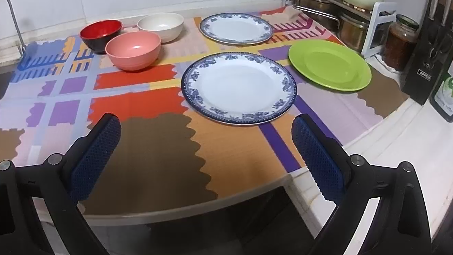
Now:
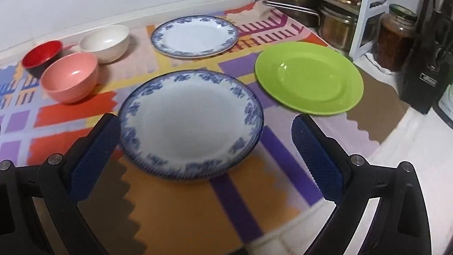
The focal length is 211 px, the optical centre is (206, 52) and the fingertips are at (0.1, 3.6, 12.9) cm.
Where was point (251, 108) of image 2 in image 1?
[287, 81]
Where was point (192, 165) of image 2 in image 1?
[247, 115]
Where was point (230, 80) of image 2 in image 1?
[269, 61]
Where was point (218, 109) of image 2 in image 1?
[261, 81]
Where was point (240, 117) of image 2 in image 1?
[279, 87]
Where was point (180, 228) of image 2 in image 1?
[239, 160]
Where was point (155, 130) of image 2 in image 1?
[213, 92]
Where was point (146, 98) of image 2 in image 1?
[203, 69]
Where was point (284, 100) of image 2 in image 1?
[312, 78]
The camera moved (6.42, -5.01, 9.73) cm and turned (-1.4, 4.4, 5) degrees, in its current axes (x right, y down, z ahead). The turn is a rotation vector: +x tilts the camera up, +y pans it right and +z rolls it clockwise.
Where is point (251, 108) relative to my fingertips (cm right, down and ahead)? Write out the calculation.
Match in image 1: (287, 81)
Lens distortion: small
Corrected for the turn = (287, 81) rotated by (1.4, -4.4, -5) degrees = (271, 69)
Shift in y = 69 - 108 = -39 px
Pixels from centre = 69 - 52 = 17 px
Depth = (focal length · move down - pixels from centre · move ahead) / shift = (211 · (-5.01) - 17 · 9.73) / (-39) = (-1057.11 - 165.41) / (-39) = -1222.52 / (-39) = 31.3 cm
Right of the camera ≈ 7.0 cm
Down from the camera ≈ 8.7 cm
From the fingertips = (right, down, depth) - fingertips = (7.0, 8.7, 31.3) - (0.1, 3.6, 12.9) = (6.9, 5.1, 18.4) cm
Between the fingers? no
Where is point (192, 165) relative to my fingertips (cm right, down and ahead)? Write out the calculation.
Match in image 1: (247, 115)
Lens distortion: too large to triangulate
Depth by eye ≈ 22.8 cm
Right of the camera ≈ -1.6 cm
Down from the camera ≈ 13.7 cm
From the fingertips = (right, down, depth) - fingertips = (-1.6, 13.7, 22.8) - (0.1, 3.6, 12.9) = (-1.7, 10.1, 9.9) cm
Between the fingers? no
